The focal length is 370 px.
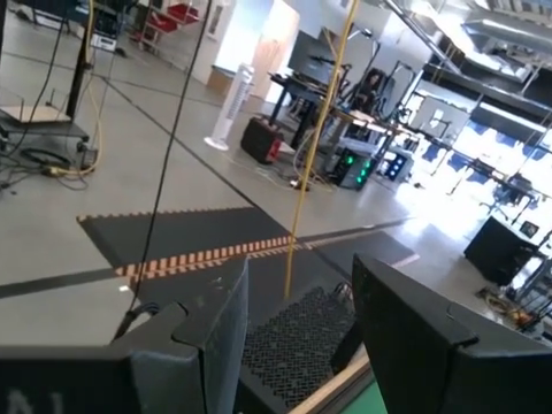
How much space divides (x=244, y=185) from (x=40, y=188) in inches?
66.89

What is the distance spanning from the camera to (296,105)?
186.04 inches

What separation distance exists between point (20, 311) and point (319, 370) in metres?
1.13

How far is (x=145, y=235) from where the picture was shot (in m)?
2.06

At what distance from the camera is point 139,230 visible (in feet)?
6.81

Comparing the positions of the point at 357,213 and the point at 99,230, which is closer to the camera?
the point at 99,230

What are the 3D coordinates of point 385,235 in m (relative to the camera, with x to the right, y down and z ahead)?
(1.098, 0.284, 3.774)

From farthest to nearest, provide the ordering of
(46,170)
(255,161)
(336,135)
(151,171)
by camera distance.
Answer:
(336,135) > (255,161) > (151,171) > (46,170)

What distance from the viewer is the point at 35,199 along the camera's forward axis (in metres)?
1.92

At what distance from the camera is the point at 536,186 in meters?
4.37

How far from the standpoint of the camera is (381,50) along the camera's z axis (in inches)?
193.24

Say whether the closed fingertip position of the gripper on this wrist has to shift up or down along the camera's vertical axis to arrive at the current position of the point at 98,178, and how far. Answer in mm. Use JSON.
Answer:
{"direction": "up", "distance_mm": 204}

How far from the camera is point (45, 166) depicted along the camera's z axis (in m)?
2.17

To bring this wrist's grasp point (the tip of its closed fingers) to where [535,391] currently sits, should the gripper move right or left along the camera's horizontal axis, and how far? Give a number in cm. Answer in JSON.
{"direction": "right", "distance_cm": 2.3}

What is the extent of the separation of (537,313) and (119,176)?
3586 millimetres

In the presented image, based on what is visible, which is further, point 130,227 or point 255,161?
point 255,161

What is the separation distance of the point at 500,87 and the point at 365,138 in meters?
1.75

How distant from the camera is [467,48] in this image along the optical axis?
188.11 inches

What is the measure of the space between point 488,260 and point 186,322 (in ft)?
14.32

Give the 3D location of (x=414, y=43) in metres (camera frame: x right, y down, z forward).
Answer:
(1.807, -2.142, 4.922)

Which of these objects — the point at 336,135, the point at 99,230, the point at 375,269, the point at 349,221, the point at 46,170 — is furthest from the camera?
the point at 336,135

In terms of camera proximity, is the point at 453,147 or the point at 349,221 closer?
the point at 349,221

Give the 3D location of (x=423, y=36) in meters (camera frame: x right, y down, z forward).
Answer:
(1.881, -2.178, 4.806)

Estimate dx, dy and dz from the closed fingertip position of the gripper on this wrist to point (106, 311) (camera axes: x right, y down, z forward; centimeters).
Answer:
(-69.7, 40.4, 137.2)

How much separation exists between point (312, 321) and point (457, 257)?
3.67m

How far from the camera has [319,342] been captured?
955 millimetres

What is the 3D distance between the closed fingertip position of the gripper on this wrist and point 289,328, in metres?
0.90
